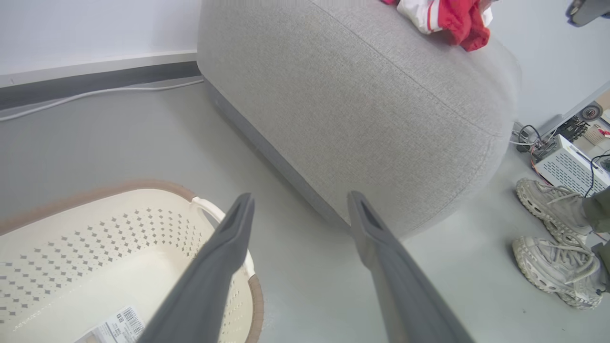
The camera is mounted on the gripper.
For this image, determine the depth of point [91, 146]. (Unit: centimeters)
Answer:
40.8 cm.
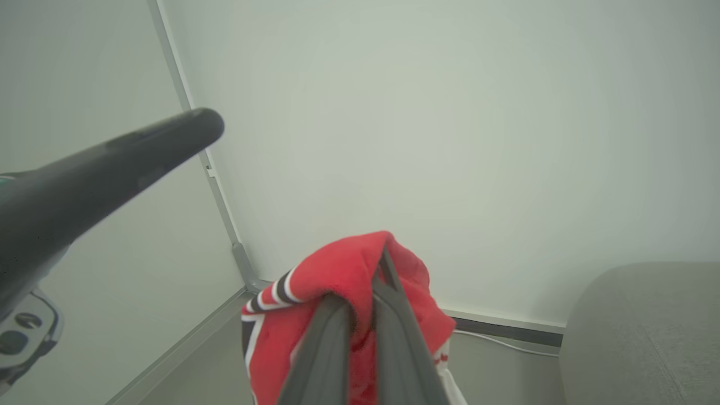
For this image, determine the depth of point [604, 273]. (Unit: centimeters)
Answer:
45.4 cm.
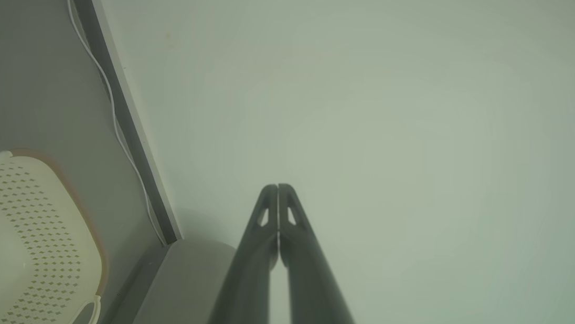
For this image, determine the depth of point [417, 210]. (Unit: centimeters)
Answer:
84.1 cm.
